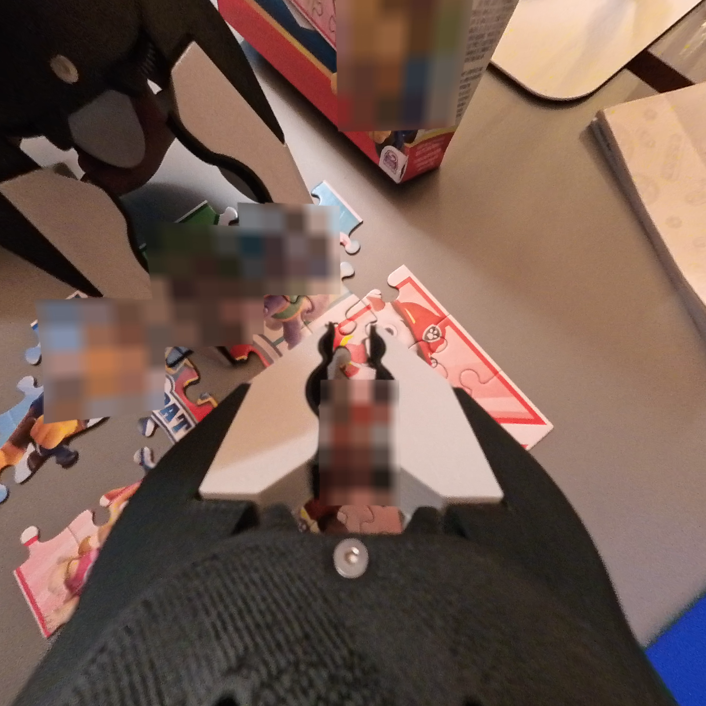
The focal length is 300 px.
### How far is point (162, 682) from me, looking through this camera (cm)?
~3.8 centimetres

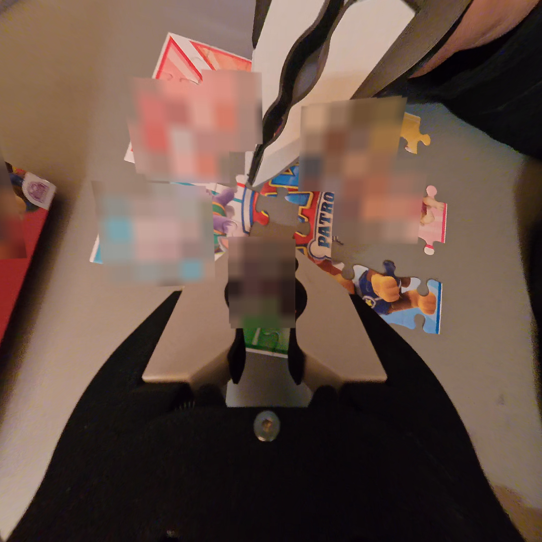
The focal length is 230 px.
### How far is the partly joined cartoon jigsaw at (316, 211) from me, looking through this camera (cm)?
~18.3 centimetres

